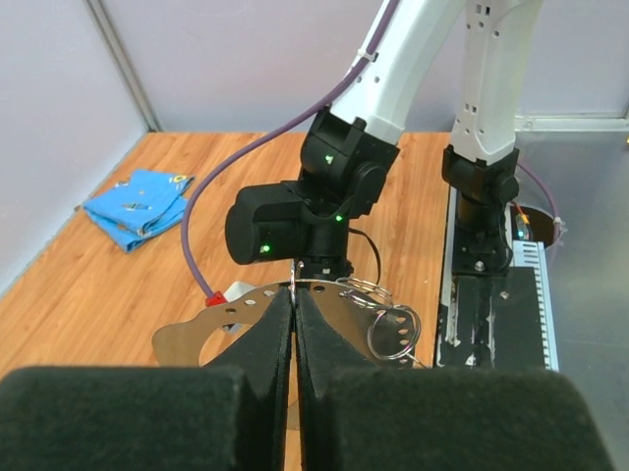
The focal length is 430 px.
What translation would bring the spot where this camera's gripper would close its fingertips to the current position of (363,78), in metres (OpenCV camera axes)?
(0.049, -0.157, 0.224)

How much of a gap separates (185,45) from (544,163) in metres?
0.739

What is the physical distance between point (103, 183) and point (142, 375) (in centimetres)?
98.0

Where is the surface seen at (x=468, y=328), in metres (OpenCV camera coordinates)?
(0.190, 0.115, 0.532)

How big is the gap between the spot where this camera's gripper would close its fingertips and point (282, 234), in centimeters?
23.5

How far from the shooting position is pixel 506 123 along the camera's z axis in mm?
492

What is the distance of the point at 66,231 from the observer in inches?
31.48

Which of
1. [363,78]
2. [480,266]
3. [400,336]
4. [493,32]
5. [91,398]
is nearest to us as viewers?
[91,398]

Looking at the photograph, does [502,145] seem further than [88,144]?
No

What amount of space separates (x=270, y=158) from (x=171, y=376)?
849 mm

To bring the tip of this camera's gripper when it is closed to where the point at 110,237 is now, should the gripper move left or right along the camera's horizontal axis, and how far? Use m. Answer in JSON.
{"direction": "left", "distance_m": 0.370}

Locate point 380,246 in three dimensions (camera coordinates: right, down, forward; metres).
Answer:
(0.099, 0.017, 0.649)

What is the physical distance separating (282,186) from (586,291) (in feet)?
1.362

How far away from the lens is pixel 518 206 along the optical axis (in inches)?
26.07

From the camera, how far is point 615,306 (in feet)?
1.716

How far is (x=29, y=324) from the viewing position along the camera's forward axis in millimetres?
647

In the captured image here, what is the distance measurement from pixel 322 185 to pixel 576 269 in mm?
389

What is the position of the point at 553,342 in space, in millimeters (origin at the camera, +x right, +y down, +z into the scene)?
(278, 125, 502)

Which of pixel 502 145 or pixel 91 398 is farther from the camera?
pixel 502 145

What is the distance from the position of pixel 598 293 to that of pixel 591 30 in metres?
0.441

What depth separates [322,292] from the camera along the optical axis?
0.459 ft

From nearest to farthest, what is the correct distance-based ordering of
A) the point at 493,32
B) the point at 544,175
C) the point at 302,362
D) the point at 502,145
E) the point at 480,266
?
1. the point at 302,362
2. the point at 493,32
3. the point at 502,145
4. the point at 480,266
5. the point at 544,175

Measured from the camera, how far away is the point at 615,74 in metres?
0.735

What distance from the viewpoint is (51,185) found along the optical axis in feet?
2.641

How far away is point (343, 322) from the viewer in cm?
14.3

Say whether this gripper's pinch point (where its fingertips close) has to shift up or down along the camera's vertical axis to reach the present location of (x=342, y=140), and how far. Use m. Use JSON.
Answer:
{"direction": "up", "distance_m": 0.104}

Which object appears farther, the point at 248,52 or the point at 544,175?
the point at 248,52
